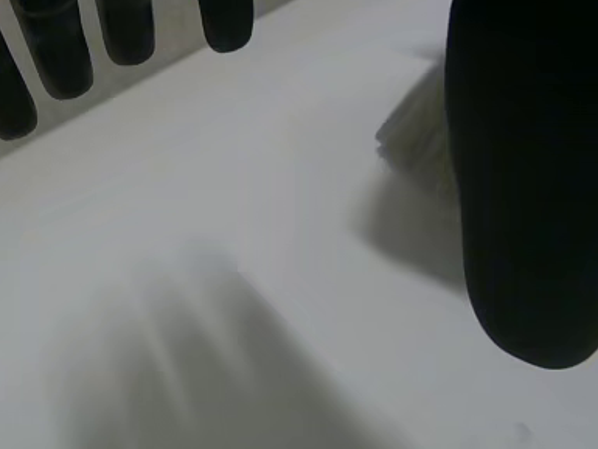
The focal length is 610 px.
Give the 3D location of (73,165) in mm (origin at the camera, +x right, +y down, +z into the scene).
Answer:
(-191, -50, 503)

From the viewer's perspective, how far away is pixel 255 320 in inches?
9.70

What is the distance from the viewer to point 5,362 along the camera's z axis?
0.962ft

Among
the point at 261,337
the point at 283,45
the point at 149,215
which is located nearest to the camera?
the point at 261,337

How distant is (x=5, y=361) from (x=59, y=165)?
0.26 meters

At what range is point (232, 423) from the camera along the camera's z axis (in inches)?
8.09

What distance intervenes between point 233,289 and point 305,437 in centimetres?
9.4

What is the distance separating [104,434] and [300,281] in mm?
99

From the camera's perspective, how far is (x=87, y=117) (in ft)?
2.01

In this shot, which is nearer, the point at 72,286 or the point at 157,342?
the point at 157,342

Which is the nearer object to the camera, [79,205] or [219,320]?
[219,320]

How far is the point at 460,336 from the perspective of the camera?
0.664 feet

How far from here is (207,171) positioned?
1.276 ft

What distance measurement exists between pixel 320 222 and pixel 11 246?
24.5 centimetres

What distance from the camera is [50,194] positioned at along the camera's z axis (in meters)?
0.46

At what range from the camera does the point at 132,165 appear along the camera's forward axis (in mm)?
451

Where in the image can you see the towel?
(423,131)

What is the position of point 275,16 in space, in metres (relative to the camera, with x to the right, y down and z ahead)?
(-0.026, -0.223, 0.664)
